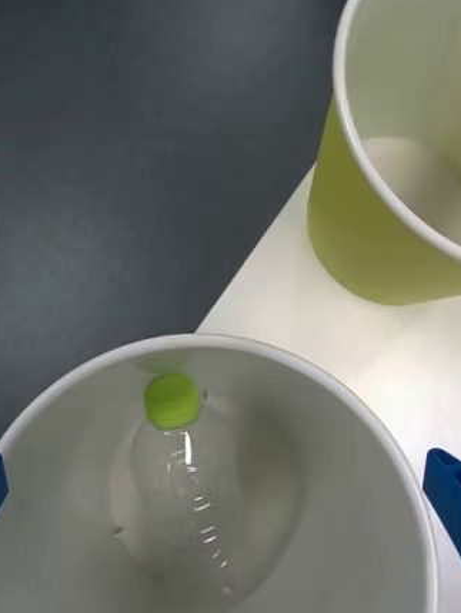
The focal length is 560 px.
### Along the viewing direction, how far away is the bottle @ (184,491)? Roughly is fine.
0.5 m.

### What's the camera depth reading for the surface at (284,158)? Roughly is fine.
1.2 m.

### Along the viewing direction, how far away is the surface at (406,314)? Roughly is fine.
0.5 m.

